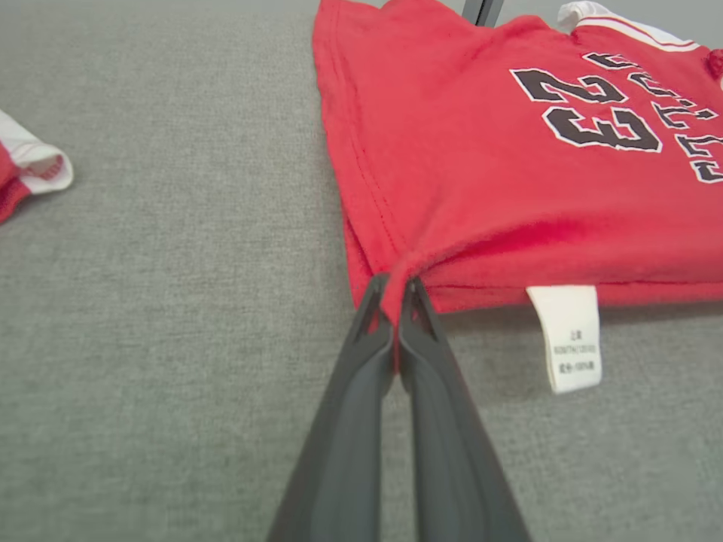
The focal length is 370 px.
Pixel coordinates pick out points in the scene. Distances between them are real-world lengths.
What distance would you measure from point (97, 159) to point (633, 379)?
0.250 m

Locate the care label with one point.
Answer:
(568, 335)

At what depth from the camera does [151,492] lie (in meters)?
0.114

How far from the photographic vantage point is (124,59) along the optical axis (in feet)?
0.763

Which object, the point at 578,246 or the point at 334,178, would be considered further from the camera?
the point at 334,178

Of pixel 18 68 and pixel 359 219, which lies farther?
pixel 18 68

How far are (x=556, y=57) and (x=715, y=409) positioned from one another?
0.260 metres

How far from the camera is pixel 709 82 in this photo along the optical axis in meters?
0.273

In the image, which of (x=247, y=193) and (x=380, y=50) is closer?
(x=247, y=193)

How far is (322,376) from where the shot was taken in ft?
0.432

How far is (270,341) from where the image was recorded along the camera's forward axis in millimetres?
137

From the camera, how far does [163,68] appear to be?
0.227 m

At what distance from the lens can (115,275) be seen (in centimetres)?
14.8

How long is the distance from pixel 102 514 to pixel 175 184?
12.4 cm

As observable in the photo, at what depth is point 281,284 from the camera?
0.485 feet

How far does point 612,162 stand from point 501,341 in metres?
0.138

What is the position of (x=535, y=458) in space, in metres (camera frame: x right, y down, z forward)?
(0.060, 0.065, 0.122)

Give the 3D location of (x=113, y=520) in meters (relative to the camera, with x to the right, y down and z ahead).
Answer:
(-0.070, 0.070, 0.111)
